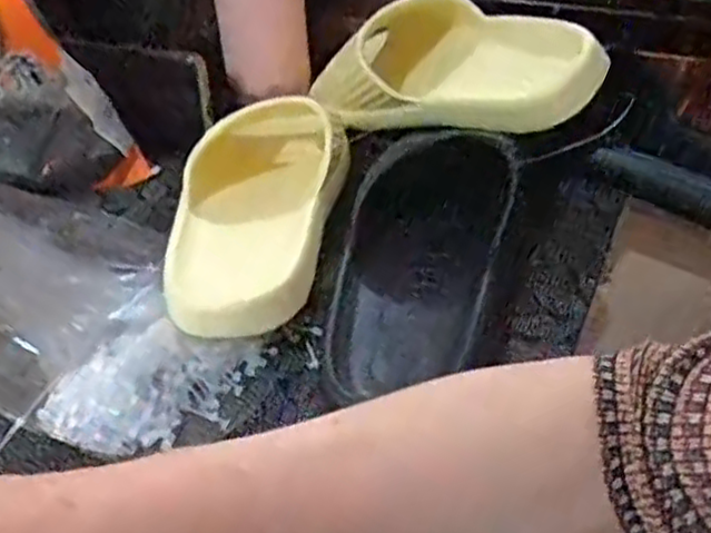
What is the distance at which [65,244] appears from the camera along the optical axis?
525mm

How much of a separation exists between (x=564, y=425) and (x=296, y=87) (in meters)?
0.426

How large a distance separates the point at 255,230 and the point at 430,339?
5.36 inches

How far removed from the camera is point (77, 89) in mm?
547

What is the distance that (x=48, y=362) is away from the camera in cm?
43.5

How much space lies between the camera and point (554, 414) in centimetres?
29.8

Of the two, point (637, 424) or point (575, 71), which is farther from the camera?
point (575, 71)

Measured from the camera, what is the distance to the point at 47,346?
1.468 feet

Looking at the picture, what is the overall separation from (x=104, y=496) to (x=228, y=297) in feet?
0.587

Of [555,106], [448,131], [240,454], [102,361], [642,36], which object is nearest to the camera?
[240,454]

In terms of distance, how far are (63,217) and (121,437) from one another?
20.4cm

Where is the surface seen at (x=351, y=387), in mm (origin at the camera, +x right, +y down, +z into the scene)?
(-2, 61, 401)

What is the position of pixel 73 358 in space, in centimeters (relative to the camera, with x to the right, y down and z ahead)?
(-14.5, 4.8, 42.4)

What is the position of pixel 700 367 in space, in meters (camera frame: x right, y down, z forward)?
(0.129, 0.038, 0.290)

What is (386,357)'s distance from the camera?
41.4cm

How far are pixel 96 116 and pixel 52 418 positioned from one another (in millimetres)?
248

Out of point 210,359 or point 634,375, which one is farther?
point 210,359

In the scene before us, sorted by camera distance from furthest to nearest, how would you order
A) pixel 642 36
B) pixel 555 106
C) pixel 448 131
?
pixel 642 36
pixel 448 131
pixel 555 106

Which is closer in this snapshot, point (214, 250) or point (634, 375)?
point (634, 375)

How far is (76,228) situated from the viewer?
0.534m

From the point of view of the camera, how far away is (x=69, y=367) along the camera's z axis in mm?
416

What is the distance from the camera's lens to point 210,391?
42.5cm

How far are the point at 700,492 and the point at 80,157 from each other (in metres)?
0.454
